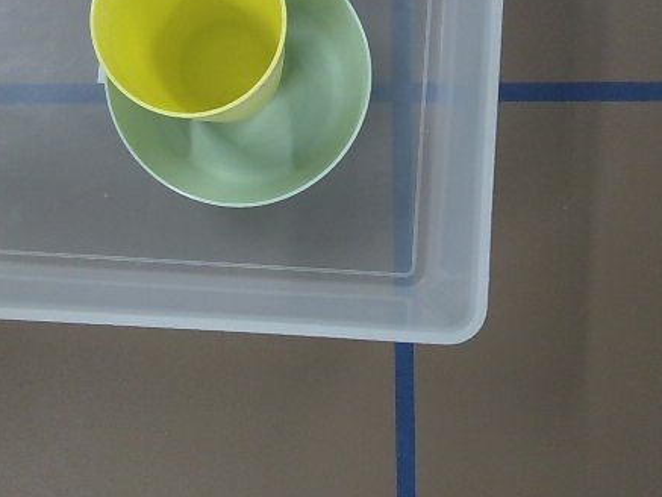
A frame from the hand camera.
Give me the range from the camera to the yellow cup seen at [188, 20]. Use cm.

Roughly 34.1 cm.

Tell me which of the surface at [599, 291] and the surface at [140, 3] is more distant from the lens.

I think the surface at [599, 291].

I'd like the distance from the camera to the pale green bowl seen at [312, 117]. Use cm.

That's 35.9 cm.

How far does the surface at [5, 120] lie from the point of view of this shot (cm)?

Approximately 36.5 cm.

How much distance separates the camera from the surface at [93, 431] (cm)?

I'd estimate 37.2 cm.

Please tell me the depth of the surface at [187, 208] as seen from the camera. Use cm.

Somewhere near 36.6 cm.

